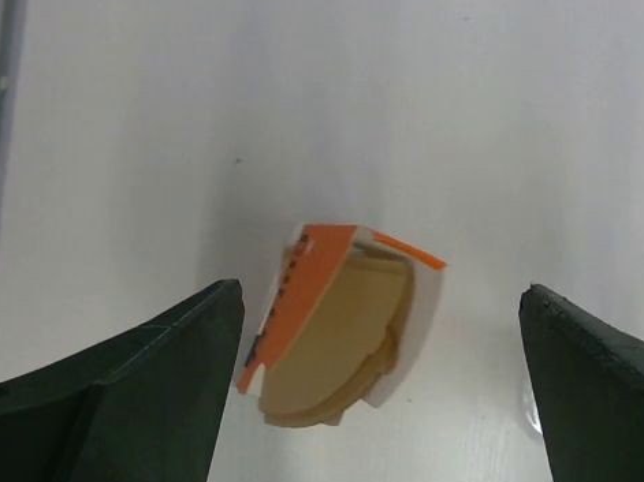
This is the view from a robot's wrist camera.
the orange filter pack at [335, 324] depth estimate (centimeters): 34.9
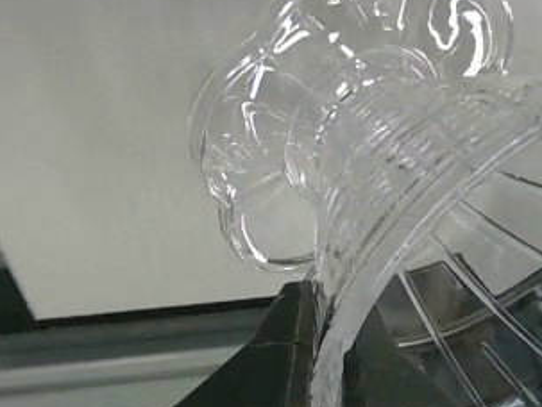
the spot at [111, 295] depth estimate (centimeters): 26.6
